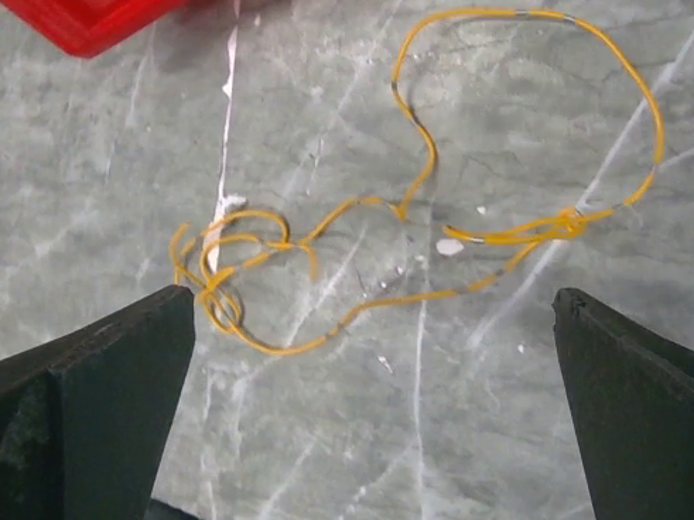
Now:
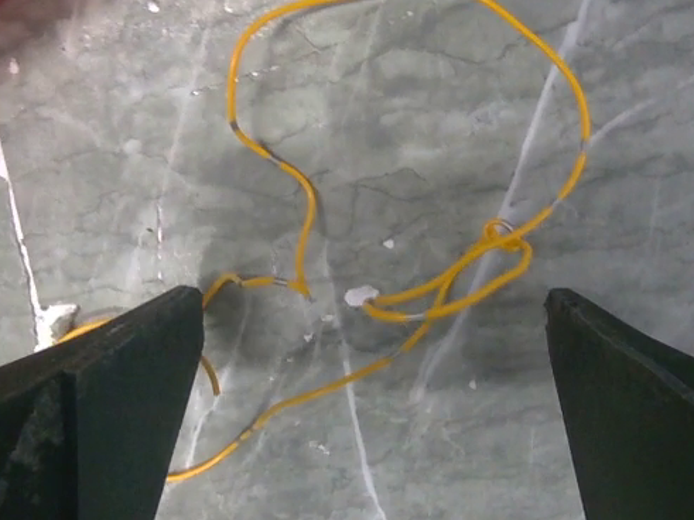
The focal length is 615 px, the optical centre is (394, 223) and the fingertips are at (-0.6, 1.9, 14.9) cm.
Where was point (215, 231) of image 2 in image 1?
[355, 167]
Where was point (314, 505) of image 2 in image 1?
[369, 413]
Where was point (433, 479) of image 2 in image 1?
[468, 423]
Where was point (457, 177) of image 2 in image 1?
[548, 168]
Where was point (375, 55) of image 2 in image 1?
[506, 59]
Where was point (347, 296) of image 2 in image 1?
[438, 244]
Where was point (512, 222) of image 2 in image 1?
[583, 214]
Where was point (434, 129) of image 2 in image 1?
[539, 125]
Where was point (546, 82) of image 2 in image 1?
[638, 107]
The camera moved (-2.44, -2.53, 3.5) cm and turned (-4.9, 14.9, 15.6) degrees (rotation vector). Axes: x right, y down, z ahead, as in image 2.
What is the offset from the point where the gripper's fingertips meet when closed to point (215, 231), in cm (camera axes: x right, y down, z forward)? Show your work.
Same point in image 1: (355, 167)
Lens distortion: small
Corrected for the turn = (355, 167) rotated by (4.9, -14.9, -15.6) degrees = (166, 145)
Shift in y = 145 - 231 = -86 px
Pixels from centre = 145 - 223 = -78 px
Depth = (focal length × move down - pixels from centre × move ahead) / shift = (615 × (-2.53) - (-78) × 3.5) / (-86) = (-1555.95 - (-273)) / (-86) = -1282.95 / (-86) = 14.9 cm
Right of the camera = (x - centre x) × depth / focal length = (215 - 394) × 14.9 / 615 = -4.3 cm
Down from the camera = (y - centre y) × depth / focal length = (231 - 223) × 14.9 / 615 = 0.2 cm
Offset = (right, down, depth) - fingertips = (-4.3, 0.2, 14.9) - (-0.6, 1.9, 14.9) = (-3.7, -1.7, 0.0) cm
Is that point where the fingertips would close? maybe
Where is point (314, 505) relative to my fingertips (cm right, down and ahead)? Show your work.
Same point in image 1: (369, 413)
Lens distortion: small
Corrected for the turn = (369, 413) rotated by (4.9, -14.9, -15.6) degrees = (255, 384)
Shift in y = 384 - 505 = -121 px
Pixels from centre = 384 - 223 = 161 px
Depth = (focal length × move down - pixels from centre × move ahead) / shift = (615 × (-2.53) - 161 × 3.5) / (-121) = (-1555.95 - 563.5) / (-121) = -2119.45 / (-121) = 17.5 cm
Right of the camera = (x - centre x) × depth / focal length = (314 - 394) × 17.5 / 615 = -2.3 cm
Down from the camera = (y - centre y) × depth / focal length = (505 - 223) × 17.5 / 615 = 8.0 cm
Offset = (right, down, depth) - fingertips = (-2.3, 8.0, 17.5) - (-0.6, 1.9, 14.9) = (-1.7, 6.1, 2.6) cm
Is that point where the fingertips would close? no
